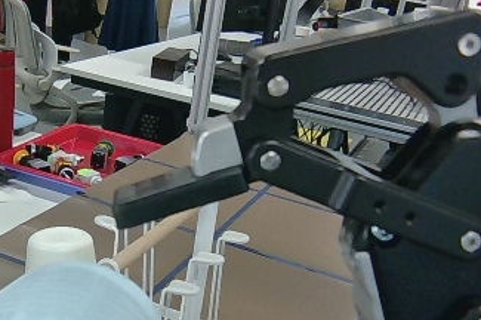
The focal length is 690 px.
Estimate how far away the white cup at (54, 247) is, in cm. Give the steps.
True size ≈ 5.7 cm
Edges: (27, 251), (92, 242)
Size in the image = √((92 - 27)² + (251 - 242)²) = 66 px
Distance from the camera = focal length · true size / size in the image = 690 · 5.7 / 66 = 59.6 cm
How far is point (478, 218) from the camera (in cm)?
18.1
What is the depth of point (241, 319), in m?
0.828
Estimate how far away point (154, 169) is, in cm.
125.7
